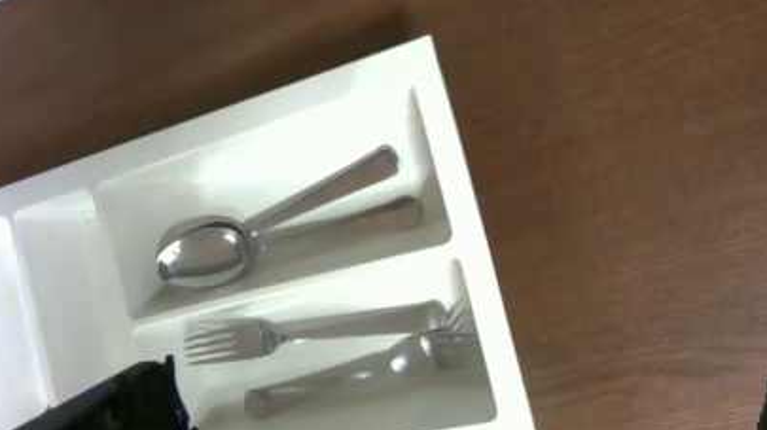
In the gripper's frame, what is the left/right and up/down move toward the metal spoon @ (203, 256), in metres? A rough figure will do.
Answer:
Left: 0.18 metres; down: 0.16 metres.
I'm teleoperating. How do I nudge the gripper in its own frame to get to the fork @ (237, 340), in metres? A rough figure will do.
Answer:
Left: 0.16 metres; down: 0.22 metres; forward: 0.27 metres.
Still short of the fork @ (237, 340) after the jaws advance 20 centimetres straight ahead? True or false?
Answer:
True.
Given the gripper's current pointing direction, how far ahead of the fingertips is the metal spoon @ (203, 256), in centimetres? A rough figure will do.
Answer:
29 centimetres.
